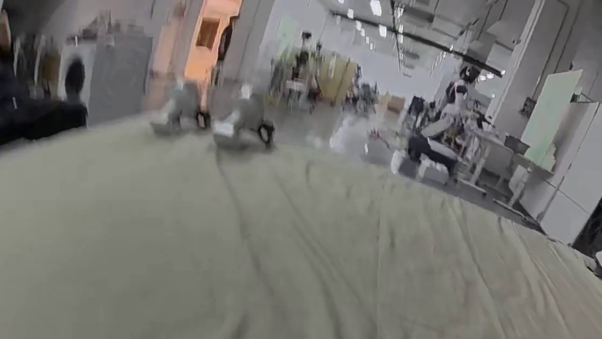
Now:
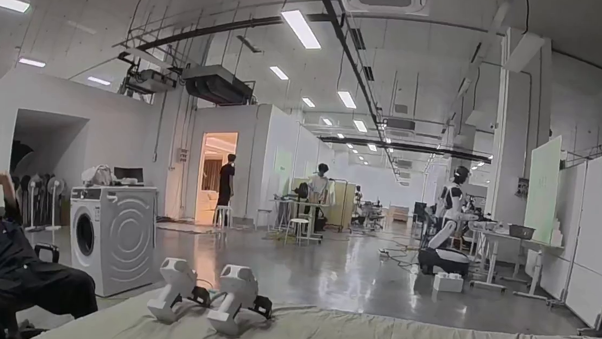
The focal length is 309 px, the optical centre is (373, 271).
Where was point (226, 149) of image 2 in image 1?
[228, 10]
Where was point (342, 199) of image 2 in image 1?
[340, 74]
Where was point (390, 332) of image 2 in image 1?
[384, 178]
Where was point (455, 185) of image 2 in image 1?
[463, 83]
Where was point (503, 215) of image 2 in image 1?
[502, 126]
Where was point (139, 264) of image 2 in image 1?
[127, 105]
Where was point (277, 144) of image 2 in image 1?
[283, 10]
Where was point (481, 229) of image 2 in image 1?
[476, 135]
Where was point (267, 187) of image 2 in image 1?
[265, 51]
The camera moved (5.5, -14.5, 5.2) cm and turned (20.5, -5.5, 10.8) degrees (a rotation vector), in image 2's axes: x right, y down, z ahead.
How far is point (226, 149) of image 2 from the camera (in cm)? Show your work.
Same point in image 1: (228, 10)
Lens distortion: too large to triangulate
Depth by eye ≈ 665.4 cm
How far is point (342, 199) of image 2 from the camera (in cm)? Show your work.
Same point in image 1: (340, 74)
Lens distortion: too large to triangulate
Depth by eye ≈ 690.3 cm
